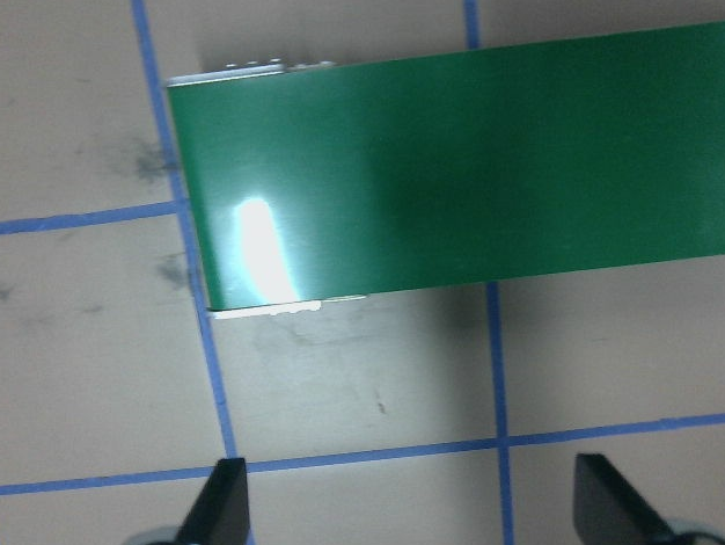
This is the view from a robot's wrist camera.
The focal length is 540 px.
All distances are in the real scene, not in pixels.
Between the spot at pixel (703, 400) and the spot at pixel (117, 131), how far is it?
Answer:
approximately 53.7 centimeters
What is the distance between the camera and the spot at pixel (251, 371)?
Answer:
approximately 46.1 centimeters
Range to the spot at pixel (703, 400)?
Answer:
approximately 46.3 centimeters
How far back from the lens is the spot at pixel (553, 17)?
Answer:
approximately 39.6 centimeters
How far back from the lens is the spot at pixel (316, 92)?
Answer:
approximately 34.5 centimeters
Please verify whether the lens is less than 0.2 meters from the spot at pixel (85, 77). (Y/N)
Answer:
N
